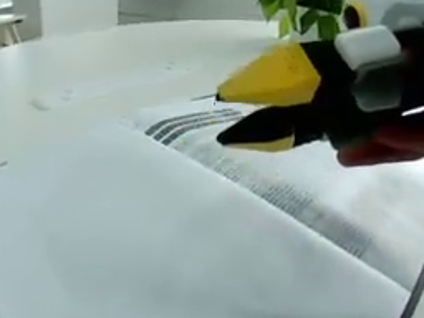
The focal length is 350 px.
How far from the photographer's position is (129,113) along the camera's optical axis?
0.380 meters

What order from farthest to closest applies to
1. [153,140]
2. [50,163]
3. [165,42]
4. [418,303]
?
1. [165,42]
2. [153,140]
3. [50,163]
4. [418,303]

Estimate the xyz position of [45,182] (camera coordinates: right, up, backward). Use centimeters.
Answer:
(-12.9, -1.5, -25.0)

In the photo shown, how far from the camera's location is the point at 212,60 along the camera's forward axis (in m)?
0.659

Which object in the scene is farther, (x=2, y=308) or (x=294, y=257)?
(x=294, y=257)

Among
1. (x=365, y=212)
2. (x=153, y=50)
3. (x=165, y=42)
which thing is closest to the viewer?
(x=365, y=212)

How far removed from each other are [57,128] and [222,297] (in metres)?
0.265

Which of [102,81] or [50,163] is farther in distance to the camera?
[102,81]

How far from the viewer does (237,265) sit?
7.53 inches

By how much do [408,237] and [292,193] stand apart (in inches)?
3.79

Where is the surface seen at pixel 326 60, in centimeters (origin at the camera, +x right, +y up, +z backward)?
(5.5, 4.9, -15.8)

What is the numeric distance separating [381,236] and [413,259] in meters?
0.029

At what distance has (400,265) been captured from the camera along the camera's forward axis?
0.661 ft

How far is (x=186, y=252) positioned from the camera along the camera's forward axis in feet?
0.648

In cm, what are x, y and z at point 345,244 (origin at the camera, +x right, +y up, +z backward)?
(8.9, -5.2, -21.4)

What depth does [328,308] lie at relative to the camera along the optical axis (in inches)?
6.64

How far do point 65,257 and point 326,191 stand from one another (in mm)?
198

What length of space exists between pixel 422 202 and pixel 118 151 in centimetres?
27.2

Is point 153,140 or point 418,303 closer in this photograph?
point 418,303

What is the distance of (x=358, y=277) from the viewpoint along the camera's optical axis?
0.190m

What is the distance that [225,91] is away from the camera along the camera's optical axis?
153mm

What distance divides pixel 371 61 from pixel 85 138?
0.841 ft

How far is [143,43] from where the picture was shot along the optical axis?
0.770 meters
